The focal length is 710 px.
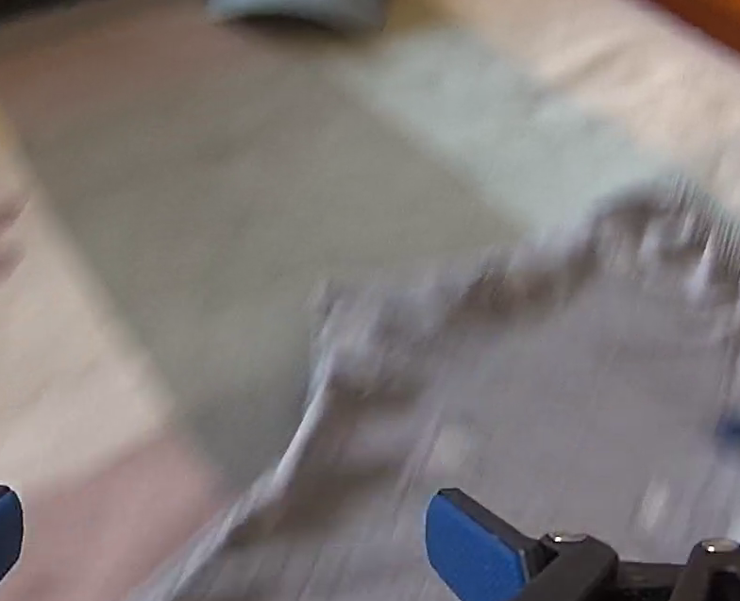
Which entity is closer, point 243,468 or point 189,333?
point 243,468

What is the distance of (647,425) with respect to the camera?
33.0 centimetres

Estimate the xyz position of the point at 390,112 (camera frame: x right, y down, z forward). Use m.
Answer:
(0.017, -0.132, 0.489)

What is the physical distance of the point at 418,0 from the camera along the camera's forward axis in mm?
643

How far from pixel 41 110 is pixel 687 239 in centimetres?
43.5

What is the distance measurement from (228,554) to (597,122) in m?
0.438

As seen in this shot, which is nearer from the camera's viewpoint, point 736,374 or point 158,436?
point 158,436

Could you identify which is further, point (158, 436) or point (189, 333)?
point (189, 333)

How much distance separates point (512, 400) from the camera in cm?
32.5

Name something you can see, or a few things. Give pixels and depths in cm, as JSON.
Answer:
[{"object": "trousers", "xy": [469, 392], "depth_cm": 32.3}]

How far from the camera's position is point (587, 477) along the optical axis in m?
0.304

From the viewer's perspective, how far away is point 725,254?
1.324ft

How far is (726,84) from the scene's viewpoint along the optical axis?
0.638 metres

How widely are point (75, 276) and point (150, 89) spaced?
18.9 cm

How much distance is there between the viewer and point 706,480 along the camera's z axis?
315 millimetres

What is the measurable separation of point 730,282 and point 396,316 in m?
0.225

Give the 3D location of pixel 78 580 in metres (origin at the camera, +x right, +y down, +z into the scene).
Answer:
(-0.107, 0.107, 0.235)

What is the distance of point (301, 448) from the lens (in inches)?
10.70
